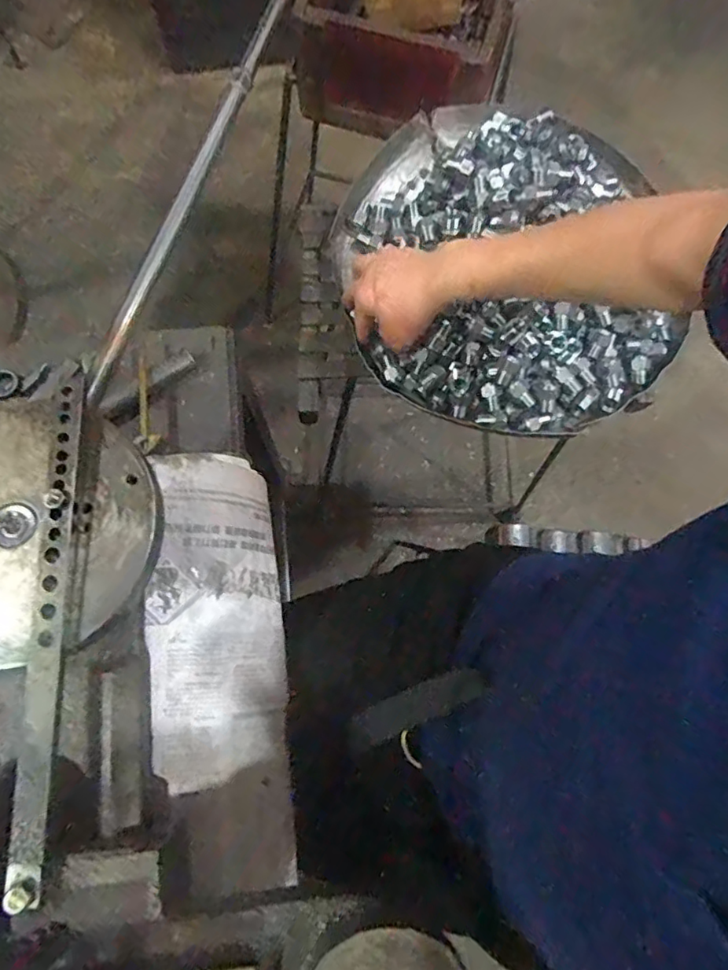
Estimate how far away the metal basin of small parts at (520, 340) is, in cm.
58.9
